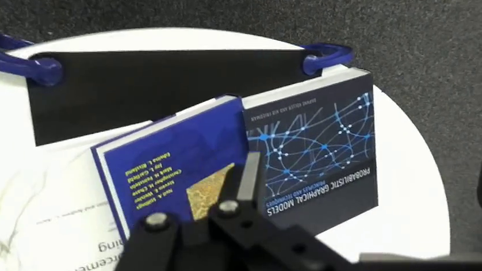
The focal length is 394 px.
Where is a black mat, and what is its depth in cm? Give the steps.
Position in the image: (167, 83)
Opposite edges: (29, 101), (312, 50)
Span in pixels = √((312 − 29)² + (101 − 50)²) = 288 px
True span ≈ 35.2 cm
Distance from the camera = focal length × true span ÷ span in pixels = 394 × 35.2 ÷ 288 = 48.2 cm
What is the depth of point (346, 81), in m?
0.56
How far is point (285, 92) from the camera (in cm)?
54.3
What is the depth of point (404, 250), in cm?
81.3
